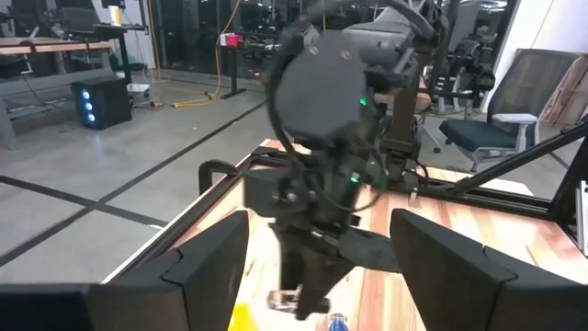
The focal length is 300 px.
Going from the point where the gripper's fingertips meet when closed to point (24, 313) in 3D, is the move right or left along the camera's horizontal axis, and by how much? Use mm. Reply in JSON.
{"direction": "left", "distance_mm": 43}

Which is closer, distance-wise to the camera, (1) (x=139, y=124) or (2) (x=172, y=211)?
(2) (x=172, y=211)

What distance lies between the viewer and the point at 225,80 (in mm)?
4988

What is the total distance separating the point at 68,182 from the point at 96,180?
0.196m

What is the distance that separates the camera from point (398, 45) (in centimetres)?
26.6

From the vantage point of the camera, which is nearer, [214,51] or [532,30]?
[532,30]

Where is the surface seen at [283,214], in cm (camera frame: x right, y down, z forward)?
(-1.0, 3.7, 23.8)

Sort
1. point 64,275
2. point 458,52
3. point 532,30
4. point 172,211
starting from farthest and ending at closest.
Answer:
point 532,30
point 458,52
point 172,211
point 64,275

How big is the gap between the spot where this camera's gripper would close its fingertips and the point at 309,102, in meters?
0.113

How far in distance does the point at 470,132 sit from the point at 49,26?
441.5cm

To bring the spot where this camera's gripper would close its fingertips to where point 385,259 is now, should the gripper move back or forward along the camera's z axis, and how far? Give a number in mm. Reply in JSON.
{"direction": "forward", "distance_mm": 98}

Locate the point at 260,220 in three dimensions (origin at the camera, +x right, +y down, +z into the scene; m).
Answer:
(-0.071, 0.104, 0.600)

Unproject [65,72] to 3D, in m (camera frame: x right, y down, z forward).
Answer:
(-2.638, -1.103, 3.370)

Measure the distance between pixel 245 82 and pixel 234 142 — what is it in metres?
2.263

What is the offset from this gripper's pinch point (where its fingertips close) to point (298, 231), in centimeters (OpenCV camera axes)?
(-0.8, 3.3, 13.6)

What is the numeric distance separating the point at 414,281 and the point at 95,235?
2138 mm

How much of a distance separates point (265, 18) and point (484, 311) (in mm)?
4885

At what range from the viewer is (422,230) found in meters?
0.085

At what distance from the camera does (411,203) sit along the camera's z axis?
2.251 feet

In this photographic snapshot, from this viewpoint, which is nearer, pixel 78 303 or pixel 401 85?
pixel 78 303

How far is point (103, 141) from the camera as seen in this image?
118.39 inches

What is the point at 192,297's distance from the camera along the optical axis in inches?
2.40

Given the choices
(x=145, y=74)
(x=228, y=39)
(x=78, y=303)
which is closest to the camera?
(x=78, y=303)

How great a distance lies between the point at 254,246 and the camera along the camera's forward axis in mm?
529

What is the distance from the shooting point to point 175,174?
8.194 feet

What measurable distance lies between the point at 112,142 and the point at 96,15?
1.759 m

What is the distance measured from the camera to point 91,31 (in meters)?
3.468
